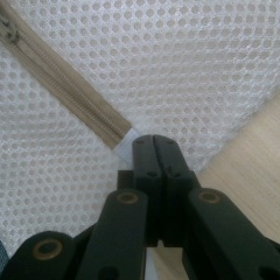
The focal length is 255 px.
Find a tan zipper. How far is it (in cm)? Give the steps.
Pixel: (57, 82)
Edges: (40, 82), (60, 58)
Size in the image = √((60 - 40)² + (82 - 58)²) = 31 px
Physical size ≈ 1.4 cm
Depth = focal length · physical size / size in the image = 255 · 1.4 / 31 = 11.5 cm
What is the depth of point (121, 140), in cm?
10.6
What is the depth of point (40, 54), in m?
0.11
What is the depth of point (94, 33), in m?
0.11
